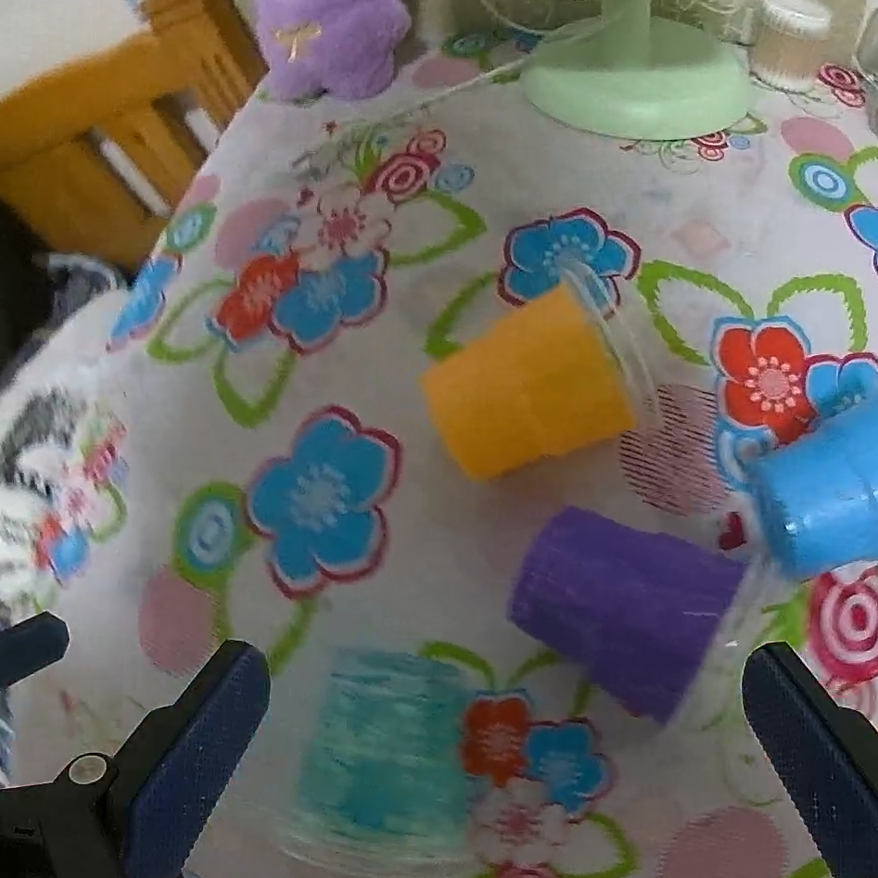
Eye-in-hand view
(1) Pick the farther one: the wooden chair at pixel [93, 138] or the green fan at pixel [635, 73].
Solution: wooden chair
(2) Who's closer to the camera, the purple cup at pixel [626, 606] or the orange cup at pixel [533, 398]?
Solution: purple cup
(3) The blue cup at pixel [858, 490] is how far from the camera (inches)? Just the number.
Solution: 7.2
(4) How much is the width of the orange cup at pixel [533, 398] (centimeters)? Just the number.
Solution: 7.5
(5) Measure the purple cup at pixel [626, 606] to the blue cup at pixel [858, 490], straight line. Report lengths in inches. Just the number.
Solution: 3.9
